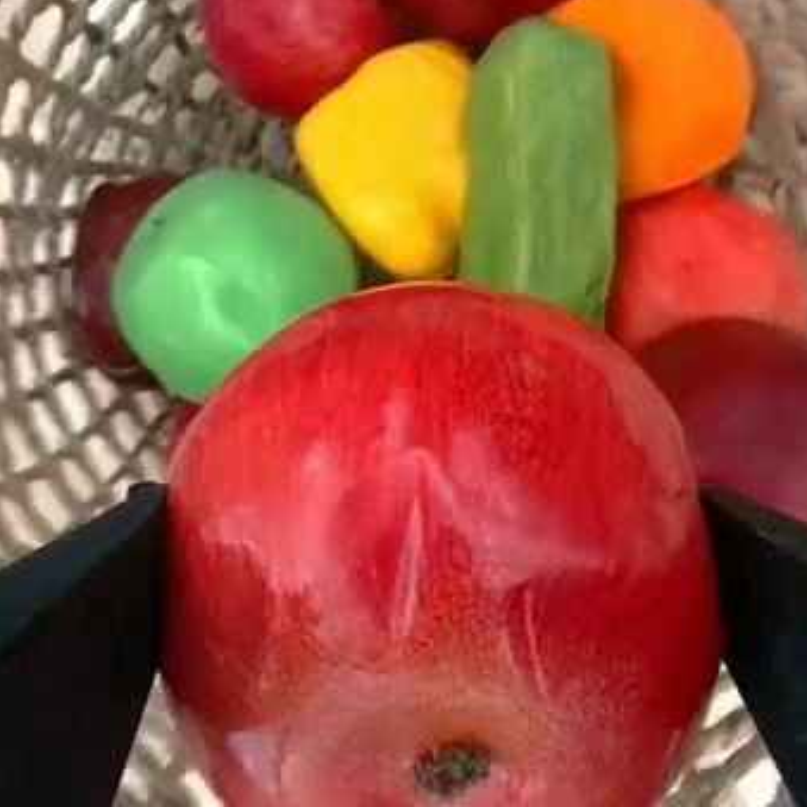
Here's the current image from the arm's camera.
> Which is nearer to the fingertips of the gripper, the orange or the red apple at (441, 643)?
The closer one is the red apple.
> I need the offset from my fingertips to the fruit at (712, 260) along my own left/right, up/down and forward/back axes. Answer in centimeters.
Should be 8.9 centimetres to the right, 1.1 centimetres up and 12.5 centimetres forward.
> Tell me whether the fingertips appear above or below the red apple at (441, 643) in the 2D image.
The fingertips appear above the red apple at (441, 643) in the 2D image.
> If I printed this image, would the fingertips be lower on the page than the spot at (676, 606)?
No.
